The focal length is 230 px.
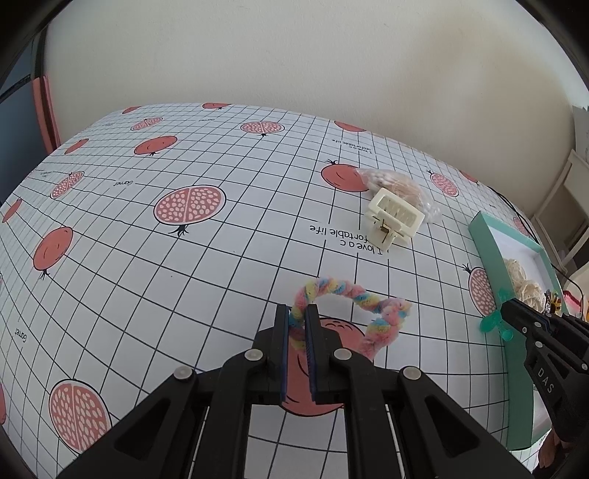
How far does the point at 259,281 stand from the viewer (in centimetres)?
15.7

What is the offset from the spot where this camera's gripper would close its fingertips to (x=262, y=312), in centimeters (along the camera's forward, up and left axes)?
(1.2, -0.4, 2.0)

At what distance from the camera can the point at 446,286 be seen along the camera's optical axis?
17.6 centimetres

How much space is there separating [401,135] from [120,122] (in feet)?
2.194

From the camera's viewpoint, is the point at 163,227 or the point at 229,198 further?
the point at 229,198

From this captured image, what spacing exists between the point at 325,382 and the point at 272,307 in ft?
0.270

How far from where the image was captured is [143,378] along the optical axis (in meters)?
0.100

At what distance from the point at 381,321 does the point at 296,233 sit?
0.104 metres

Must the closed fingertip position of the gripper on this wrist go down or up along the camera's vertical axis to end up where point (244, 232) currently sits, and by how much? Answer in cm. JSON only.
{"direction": "up", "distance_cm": 5.2}

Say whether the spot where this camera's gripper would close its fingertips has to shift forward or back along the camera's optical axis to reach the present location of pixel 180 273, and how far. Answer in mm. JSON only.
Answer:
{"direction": "forward", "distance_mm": 21}

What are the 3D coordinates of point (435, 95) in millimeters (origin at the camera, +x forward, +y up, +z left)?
(325, 340, -307)

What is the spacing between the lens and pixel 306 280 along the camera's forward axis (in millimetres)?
163

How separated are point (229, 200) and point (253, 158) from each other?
0.087 meters

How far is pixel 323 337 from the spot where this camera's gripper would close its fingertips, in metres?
0.040

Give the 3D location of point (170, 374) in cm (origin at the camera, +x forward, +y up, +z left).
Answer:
(10.7, -7.2, 7.4)

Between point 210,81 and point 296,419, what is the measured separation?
2.106ft

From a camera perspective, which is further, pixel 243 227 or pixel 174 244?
pixel 243 227

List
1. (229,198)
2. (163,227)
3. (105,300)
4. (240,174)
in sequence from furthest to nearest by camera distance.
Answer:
(240,174) → (229,198) → (163,227) → (105,300)

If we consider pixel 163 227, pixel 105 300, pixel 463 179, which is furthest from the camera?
pixel 463 179

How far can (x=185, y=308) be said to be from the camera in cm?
13.6

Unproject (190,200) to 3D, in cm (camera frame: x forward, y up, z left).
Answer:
(20.0, 5.1, 10.0)

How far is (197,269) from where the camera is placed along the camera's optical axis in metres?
0.156

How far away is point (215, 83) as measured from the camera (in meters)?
0.417

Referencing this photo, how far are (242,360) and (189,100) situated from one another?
0.641 m

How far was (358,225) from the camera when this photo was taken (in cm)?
20.7

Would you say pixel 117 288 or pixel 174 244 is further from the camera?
pixel 174 244

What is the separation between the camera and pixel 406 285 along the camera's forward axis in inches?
6.75
